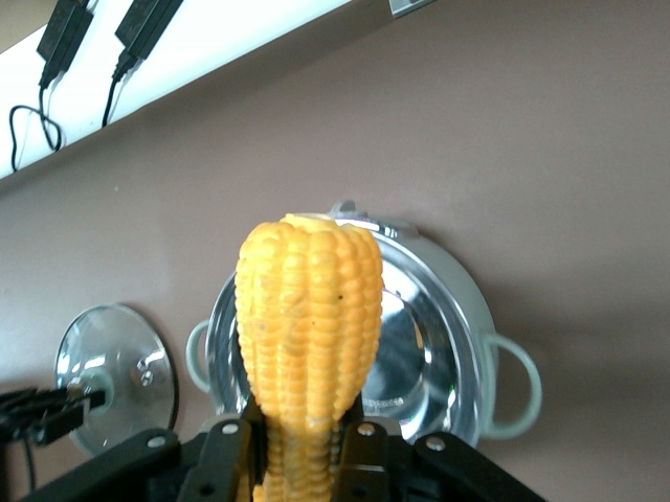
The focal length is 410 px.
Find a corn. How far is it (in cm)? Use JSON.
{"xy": [308, 279], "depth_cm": 11.9}
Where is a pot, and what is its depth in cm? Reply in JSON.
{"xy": [452, 323], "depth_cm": 29.1}
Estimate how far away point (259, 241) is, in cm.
12.5
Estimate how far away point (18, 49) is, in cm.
71.8
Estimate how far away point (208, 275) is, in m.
0.546
